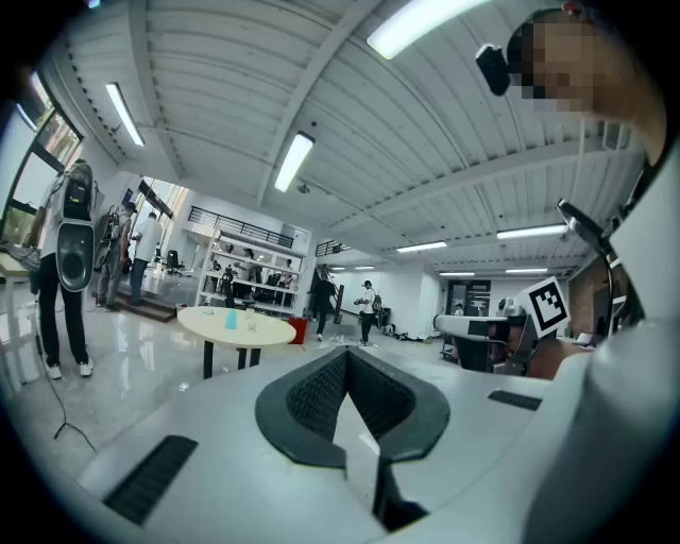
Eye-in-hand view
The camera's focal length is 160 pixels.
**Question:** What is the distance between the camera and the table at x=218, y=326? Use a full sentence.
**Answer:** From where the picture was taken, the table at x=218, y=326 is about 3.1 ft away.

**Question:** Estimate depth: pixel x=261, y=155. Use a full sentence.
**Answer:** Relative to the camera, pixel x=261, y=155 sits at a depth of 6.4 ft.

**Question:** Compare the depth of pixel x=435, y=303 and pixel x=404, y=215; which is closer to the camera? Use a full sentence.
**Answer:** The nearer to the camera, of pixel x=435, y=303 and pixel x=404, y=215, is pixel x=404, y=215.

**Question:** how far behind pixel x=419, y=216, depth-wise, is pixel x=287, y=238? Use a full sentence.
**Answer:** The front-to-back separation from pixel x=419, y=216 back to pixel x=287, y=238 is 19.6 ft.

**Question:** Is pixel x=390, y=147 or pixel x=245, y=213 the nearer one? Use a full sentence.
**Answer:** Between pixel x=245, y=213 and pixel x=390, y=147, the nearer to the camera turns out to be pixel x=390, y=147.

**Question:** What's the 3D distance the table at x=218, y=326 to pixel x=435, y=303? Use a full sentence.
**Answer:** The straight-line distance between the table at x=218, y=326 and pixel x=435, y=303 is 21.2 ft.

**Question:** how far is pixel x=261, y=155 from pixel x=419, y=216 in real life
Use a full sentence.
**Answer:** Pixel x=419, y=216 and pixel x=261, y=155 are 9.6 ft apart.

